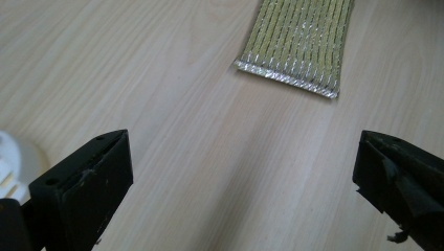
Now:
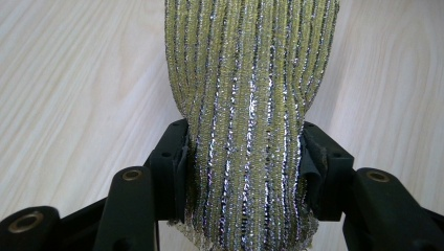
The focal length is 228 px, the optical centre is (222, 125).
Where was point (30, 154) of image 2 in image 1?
[116, 95]
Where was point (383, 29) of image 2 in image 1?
[390, 45]
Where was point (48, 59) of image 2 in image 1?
[132, 27]
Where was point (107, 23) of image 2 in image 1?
[181, 7]
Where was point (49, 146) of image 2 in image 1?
[131, 92]
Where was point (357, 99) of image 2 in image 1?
[366, 91]
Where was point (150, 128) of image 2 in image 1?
[211, 89]
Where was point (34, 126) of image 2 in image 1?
[119, 75]
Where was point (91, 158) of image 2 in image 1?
[164, 105]
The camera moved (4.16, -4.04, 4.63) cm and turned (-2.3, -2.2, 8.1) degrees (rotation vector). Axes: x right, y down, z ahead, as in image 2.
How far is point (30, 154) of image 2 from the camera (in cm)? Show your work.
In image 1: (116, 95)
Lens distortion: small
Without the rotation = (116, 95) rotated by (2.3, 2.2, -8.1) degrees = (122, 101)
Disparity in x = 122 − 30 = 92 px
Pixels from centre = 122 − 222 = -100 px
Depth = (focal length × move right − pixels from centre × move ahead) ÷ disparity = (228 × 4.16 − (-100) × 4.63) ÷ 92 = (948.48 − (-463)) ÷ 92 = 1411.48 ÷ 92 = 15.3 cm
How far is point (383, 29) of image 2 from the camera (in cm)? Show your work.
In image 1: (390, 45)
Lens distortion: small
Without the rotation = (390, 45) rotated by (2.3, 2.2, -8.1) degrees = (393, 7)
Disparity in y = 7 − 29 = -22 px
Pixels from centre = 7 − 125 = -118 px
Depth = (focal length × move down − pixels from centre × move ahead) ÷ disparity = (228 × (-4.04) − (-118) × 4.63) ÷ (-22) = (-921.12 − (-546.34)) ÷ (-22) = -374.78 ÷ (-22) = 17.0 cm
